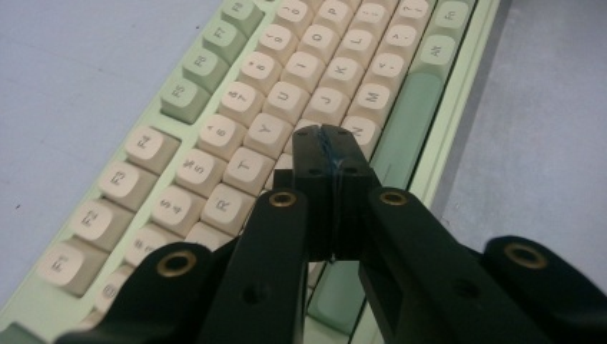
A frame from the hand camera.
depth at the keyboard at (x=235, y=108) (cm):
14.1
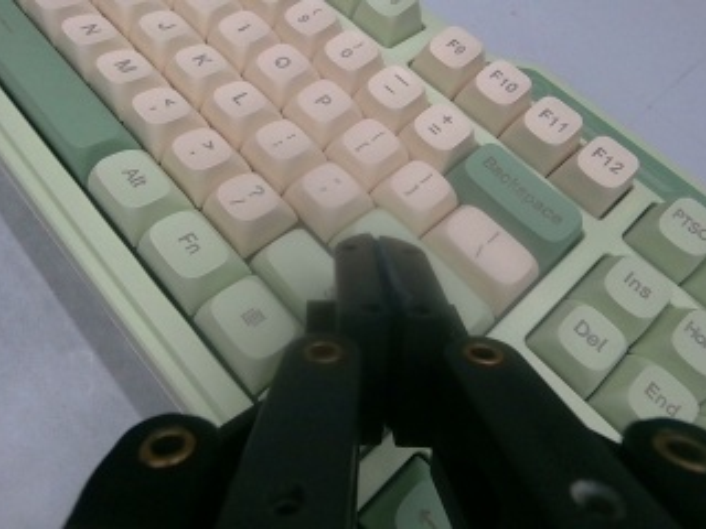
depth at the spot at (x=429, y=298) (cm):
8.1
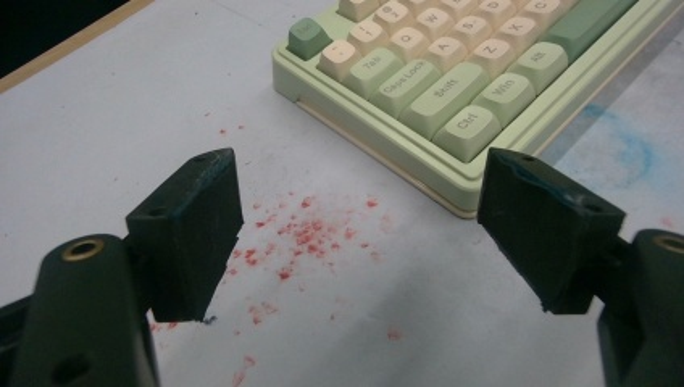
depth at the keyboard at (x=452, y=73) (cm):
15.4
